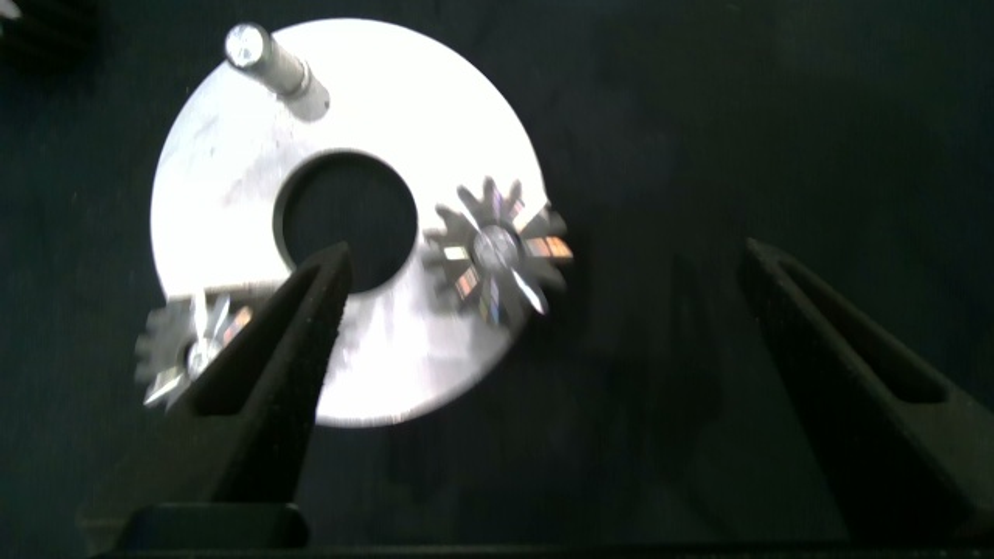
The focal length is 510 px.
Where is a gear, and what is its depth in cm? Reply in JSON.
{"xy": [499, 253], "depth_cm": 14.4}
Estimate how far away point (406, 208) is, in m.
0.175
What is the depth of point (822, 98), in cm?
16.9
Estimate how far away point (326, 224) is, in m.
0.176
